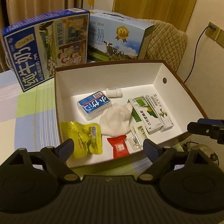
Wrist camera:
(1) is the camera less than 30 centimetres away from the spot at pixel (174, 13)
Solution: No
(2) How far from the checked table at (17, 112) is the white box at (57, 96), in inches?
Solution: Approximately 8.0 inches
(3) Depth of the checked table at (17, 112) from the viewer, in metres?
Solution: Approximately 0.326 metres
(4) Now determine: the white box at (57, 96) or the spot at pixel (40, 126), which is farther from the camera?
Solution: The spot at pixel (40, 126)
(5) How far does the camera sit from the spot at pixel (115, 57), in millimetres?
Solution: Approximately 454 millimetres
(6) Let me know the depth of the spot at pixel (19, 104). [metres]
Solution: Approximately 0.342 metres
